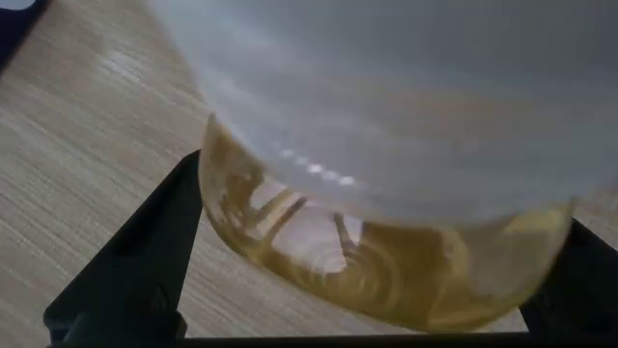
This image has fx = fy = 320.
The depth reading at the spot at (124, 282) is 7cm.
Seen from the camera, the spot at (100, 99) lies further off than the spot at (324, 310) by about 6cm.
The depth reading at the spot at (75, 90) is 24cm.
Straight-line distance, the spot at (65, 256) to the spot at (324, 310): 17cm.
